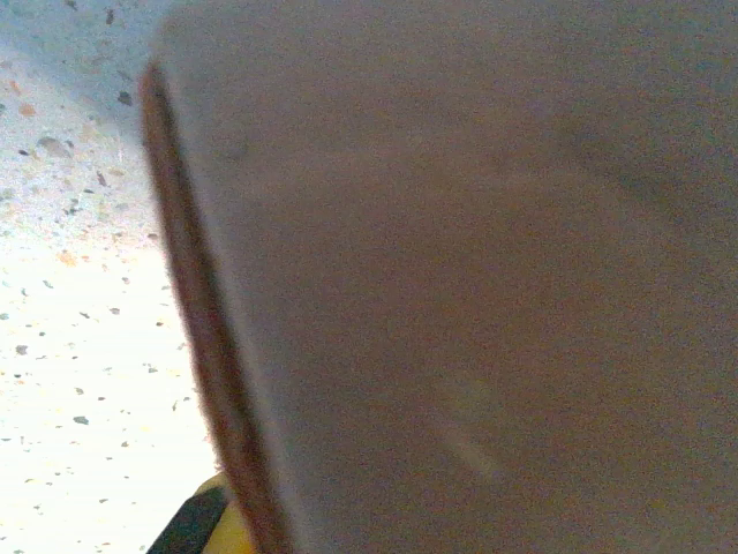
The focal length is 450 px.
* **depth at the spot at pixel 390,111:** 0.093 metres
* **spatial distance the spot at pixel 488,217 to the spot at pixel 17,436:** 0.139 metres
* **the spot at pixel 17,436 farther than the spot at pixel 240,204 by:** 0.030 metres
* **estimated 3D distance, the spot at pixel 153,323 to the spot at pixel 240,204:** 0.045 metres
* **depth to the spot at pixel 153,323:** 0.114 metres
